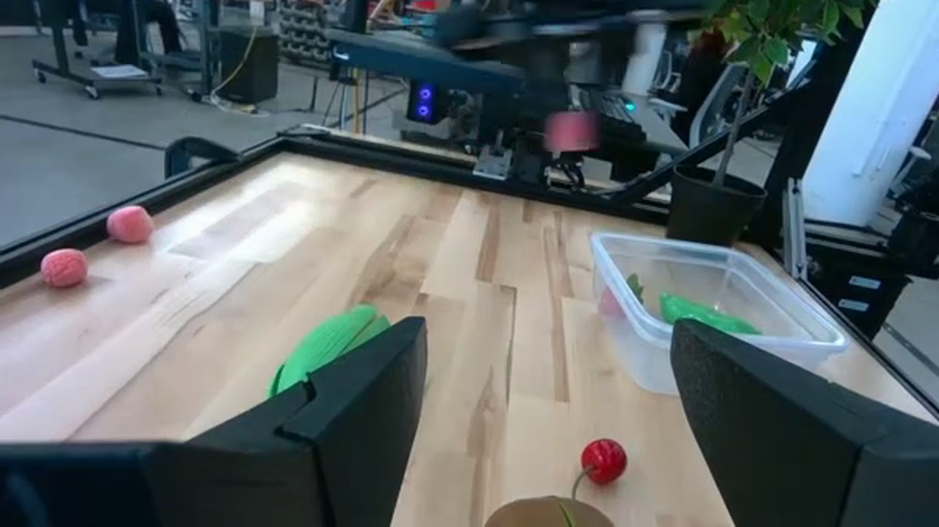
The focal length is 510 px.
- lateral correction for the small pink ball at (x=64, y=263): Left
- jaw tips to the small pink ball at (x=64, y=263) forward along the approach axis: 239 millimetres
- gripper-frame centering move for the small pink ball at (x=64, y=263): Left 329 millimetres, then down 77 millimetres
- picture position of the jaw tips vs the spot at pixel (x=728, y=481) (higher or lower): Higher
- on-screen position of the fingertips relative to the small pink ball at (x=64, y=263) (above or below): Below
